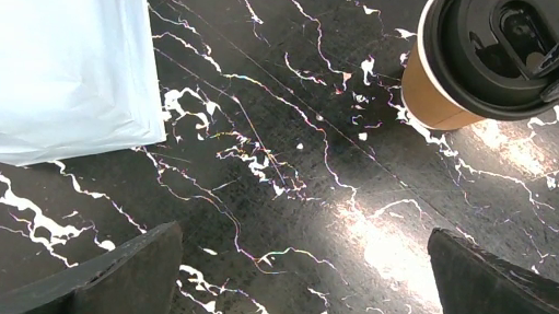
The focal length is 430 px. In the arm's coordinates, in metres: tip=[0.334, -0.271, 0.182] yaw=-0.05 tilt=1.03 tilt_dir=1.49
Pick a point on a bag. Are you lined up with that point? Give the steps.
Bag: at (48, 27)
Going straight down, the gripper lands at: (299, 246)
Offset right in the picture ≈ -0.104 m
Offset up in the picture ≈ 0.083 m
Picture right, in the arm's axes = (cos(yaw), sin(yaw)) = (cos(-0.05), sin(-0.05)) = (0.999, -0.050)
Picture up, in the arm's axes = (-sin(yaw), cos(yaw)) = (0.050, 0.999)
Move = offset right × picture right + offset up × picture up = -0.104 × (0.999, -0.050) + 0.083 × (0.050, 0.999) = (-0.100, 0.088) m
Goal = tip + move = (0.334, -0.271) + (-0.100, 0.088) = (0.234, -0.183) m
Length of the move = √((-0.100)² + 0.088²) = 0.133 m
Lined up (within 0.02 m)? 0.133 ≥ 0.02, so no
